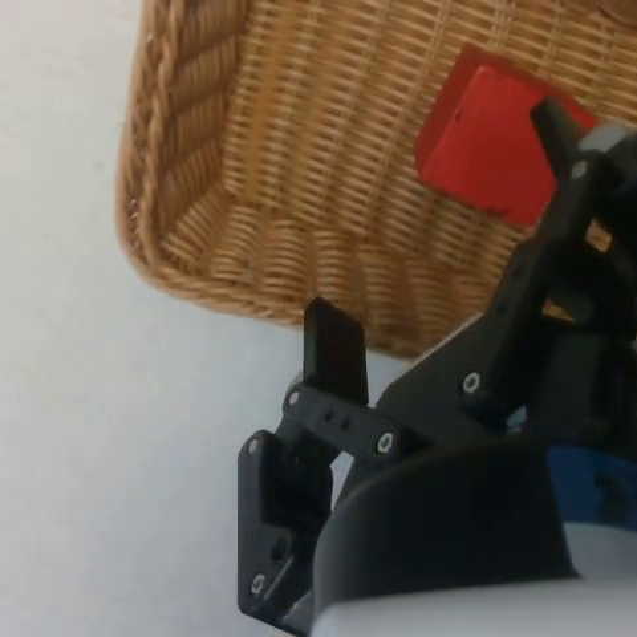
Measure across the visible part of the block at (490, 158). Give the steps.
True size ≈ 5.5 cm
Edges: (466, 205), (534, 76)
Size in pixels = √((534 - 466)² + (205 - 76)²) = 146 px
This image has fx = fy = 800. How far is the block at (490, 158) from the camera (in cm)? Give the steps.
Distance = focal length × true size / size in pixels = 800 × 5.5 / 146 = 30.1 cm
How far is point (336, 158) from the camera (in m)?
0.37
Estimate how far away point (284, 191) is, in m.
0.38
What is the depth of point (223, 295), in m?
0.34
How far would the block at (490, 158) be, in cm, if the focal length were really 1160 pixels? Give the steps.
Distance = focal length × true size / size in pixels = 1160 × 5.5 / 146 = 43.7 cm
